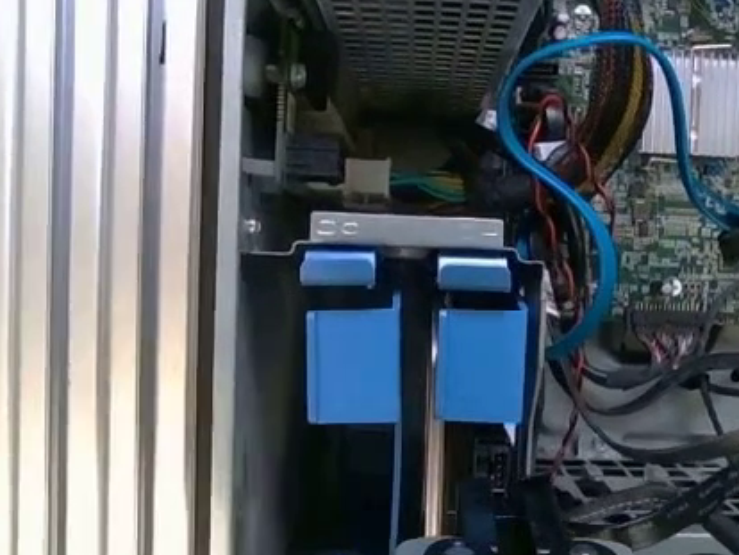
[request] Depth of point (395, 407) from the viewer?
a) 81 mm
b) 162 mm
[reply] b) 162 mm
[request] Estimate how far from the lens point (109, 354) is.
a) 518 mm
b) 321 mm
[reply] b) 321 mm
[request] which of point (174, 41) and point (348, 398) does the camera see from farther away
a) point (174, 41)
b) point (348, 398)
[reply] a) point (174, 41)
